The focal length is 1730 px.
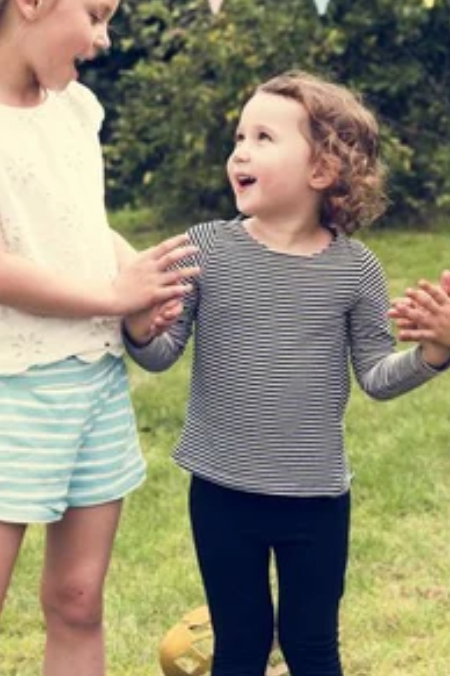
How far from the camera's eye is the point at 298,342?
2.98m

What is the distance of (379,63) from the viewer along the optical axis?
39.5 feet

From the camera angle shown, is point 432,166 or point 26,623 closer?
point 26,623

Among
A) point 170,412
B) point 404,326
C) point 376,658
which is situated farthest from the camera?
point 170,412

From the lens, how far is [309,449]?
9.77ft

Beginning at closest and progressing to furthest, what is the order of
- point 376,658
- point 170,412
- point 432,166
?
point 376,658 → point 170,412 → point 432,166

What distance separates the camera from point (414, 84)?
11819mm

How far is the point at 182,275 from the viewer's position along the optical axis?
288 centimetres

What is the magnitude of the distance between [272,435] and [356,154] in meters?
0.51

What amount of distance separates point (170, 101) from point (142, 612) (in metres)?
8.19

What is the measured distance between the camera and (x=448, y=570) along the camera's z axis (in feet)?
15.8

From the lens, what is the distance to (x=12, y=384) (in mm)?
2833

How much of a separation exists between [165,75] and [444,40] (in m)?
2.00

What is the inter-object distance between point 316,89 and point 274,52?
8.91m

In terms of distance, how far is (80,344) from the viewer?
113 inches

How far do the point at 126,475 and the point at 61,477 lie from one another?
0.57 ft

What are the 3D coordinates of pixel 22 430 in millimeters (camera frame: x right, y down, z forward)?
(-329, 150, 2821)

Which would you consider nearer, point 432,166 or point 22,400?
point 22,400

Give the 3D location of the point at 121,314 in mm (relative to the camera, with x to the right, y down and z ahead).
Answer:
(-169, -38, 2838)

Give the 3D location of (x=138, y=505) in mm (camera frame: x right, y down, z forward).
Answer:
(-277, 532, 5557)

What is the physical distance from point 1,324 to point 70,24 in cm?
51

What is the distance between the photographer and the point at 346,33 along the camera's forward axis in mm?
11809

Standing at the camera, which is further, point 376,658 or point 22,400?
point 376,658
